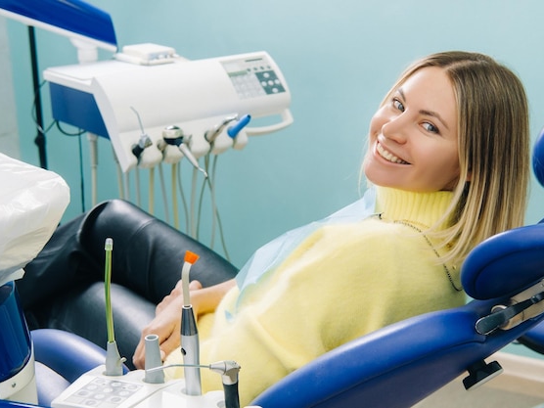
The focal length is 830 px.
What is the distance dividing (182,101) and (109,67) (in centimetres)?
37

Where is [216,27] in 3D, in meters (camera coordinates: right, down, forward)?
(-0.18, -0.59, 2.75)

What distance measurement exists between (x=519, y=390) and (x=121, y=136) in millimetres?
1373

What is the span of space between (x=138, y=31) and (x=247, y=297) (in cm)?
169

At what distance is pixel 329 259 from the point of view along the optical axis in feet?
4.22

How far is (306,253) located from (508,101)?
0.41 metres

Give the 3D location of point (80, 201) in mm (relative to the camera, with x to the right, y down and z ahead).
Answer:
(-767, -12, 3312)

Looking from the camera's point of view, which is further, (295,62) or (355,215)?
(295,62)

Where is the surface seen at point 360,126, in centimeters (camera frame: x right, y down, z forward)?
(28, -24, 260)

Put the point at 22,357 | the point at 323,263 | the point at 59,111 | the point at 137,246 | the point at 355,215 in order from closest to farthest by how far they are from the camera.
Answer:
the point at 22,357
the point at 323,263
the point at 355,215
the point at 137,246
the point at 59,111

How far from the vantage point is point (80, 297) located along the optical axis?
200cm

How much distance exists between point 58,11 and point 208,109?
2.48 feet

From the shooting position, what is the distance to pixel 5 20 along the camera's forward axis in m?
3.09

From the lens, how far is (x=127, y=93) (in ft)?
7.00

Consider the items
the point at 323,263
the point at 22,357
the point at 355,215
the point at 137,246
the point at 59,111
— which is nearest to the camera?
the point at 22,357

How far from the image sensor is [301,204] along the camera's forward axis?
2790 millimetres

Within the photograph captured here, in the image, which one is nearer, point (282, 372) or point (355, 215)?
point (282, 372)

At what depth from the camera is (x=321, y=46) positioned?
102 inches

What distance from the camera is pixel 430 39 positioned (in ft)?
7.89

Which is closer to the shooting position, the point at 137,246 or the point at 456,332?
the point at 456,332

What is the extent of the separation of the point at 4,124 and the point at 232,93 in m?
1.29

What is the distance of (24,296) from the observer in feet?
6.63

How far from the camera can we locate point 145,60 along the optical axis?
245 cm
